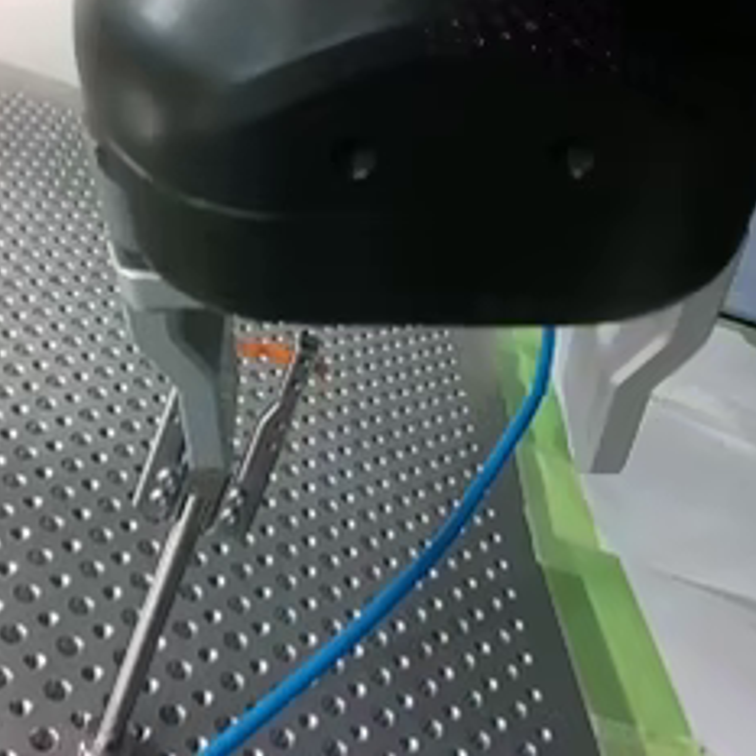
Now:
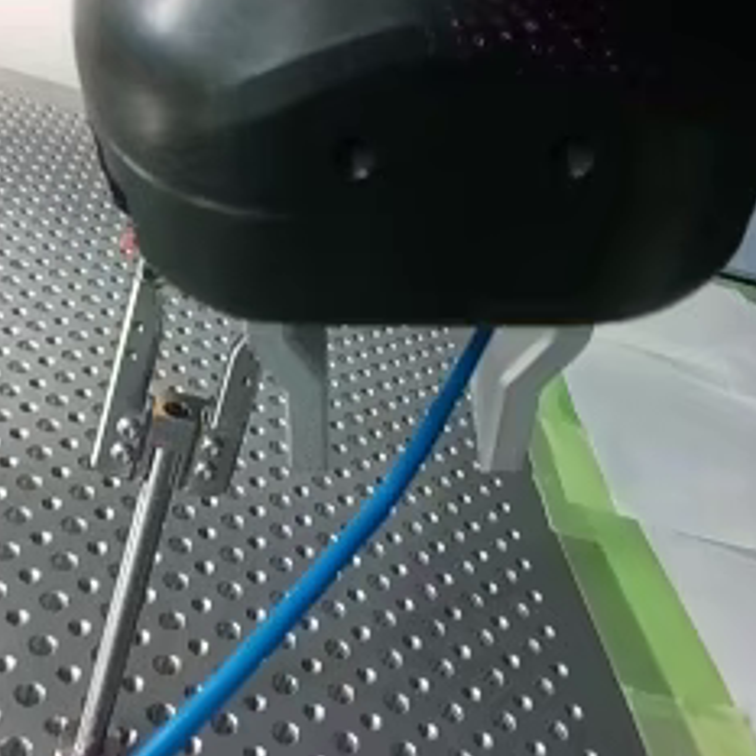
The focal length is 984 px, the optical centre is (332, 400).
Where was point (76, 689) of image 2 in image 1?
[98, 687]
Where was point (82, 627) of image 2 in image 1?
[105, 631]
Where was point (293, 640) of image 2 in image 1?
[294, 655]
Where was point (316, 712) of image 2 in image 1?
[310, 721]
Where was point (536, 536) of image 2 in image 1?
[523, 567]
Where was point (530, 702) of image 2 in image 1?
[504, 723]
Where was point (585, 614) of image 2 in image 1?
[561, 643]
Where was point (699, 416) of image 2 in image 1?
[688, 458]
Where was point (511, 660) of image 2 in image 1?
[489, 683]
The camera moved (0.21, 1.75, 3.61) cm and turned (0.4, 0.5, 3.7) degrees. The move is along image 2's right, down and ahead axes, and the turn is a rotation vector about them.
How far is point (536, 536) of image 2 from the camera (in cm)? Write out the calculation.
Same point in image 1: (523, 567)
Lens distortion: small
Without the rotation = (523, 567) rotated by (-0.4, -0.5, -3.7) degrees = (525, 561)
Shift in y = 561 - 536 = 25 px
Pixels from centre = 561 - 400 = 161 px
Depth = (focal length * move down - pixels from centre * move ahead) / shift = (984 * 1.75 - 161 * 3.61) / 25 = (1722 - 581.21) / 25 = 1140.79 / 25 = 45.6 cm
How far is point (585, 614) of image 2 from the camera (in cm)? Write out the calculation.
Same point in image 1: (561, 643)
Lens distortion: small
Without the rotation = (561, 643) rotated by (-0.4, -0.5, -3.7) degrees = (568, 635)
Shift in y = 635 - 614 = 21 px
Pixels from centre = 635 - 400 = 235 px
Depth = (focal length * move down - pixels from centre * move ahead) / shift = (984 * 1.75 - 235 * 3.61) / 21 = (1722 - 848.35) / 21 = 873.65 / 21 = 41.6 cm
